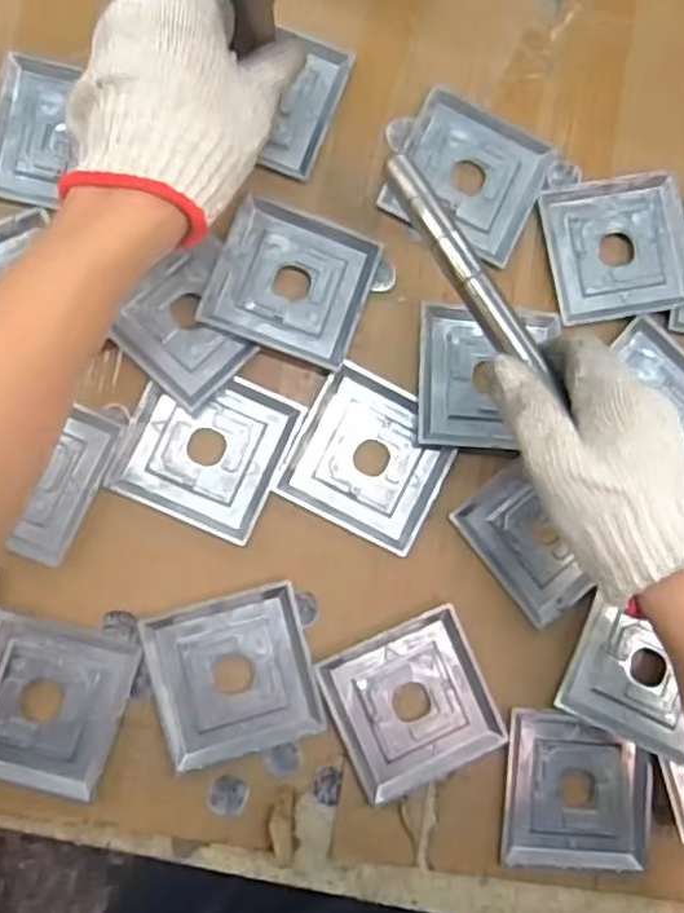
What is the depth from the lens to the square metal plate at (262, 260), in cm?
45.2
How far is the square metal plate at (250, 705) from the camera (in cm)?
43.4
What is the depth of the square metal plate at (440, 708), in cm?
44.2
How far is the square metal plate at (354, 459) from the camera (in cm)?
45.3
